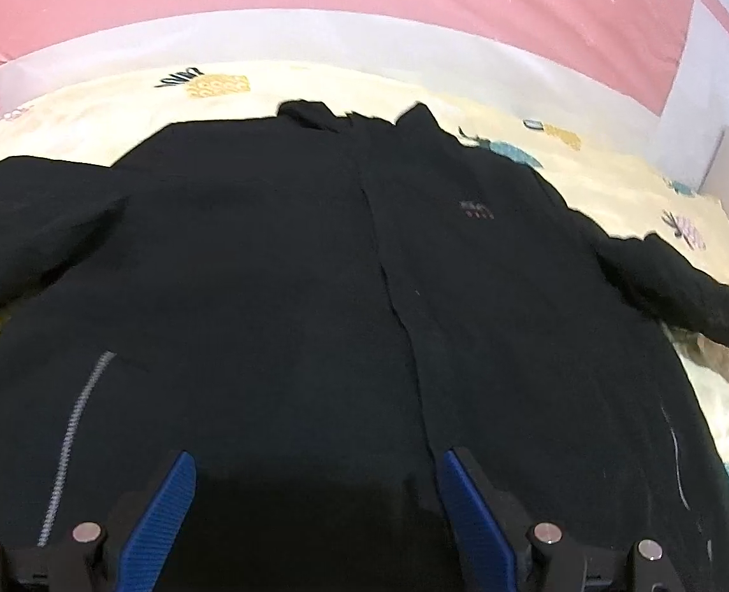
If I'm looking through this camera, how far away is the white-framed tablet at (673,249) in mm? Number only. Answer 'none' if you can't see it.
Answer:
none
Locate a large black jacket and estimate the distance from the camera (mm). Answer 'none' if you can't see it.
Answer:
(295,292), 224 mm
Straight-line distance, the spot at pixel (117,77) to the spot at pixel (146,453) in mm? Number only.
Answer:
835
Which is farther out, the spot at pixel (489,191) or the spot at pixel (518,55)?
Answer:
spot at pixel (518,55)
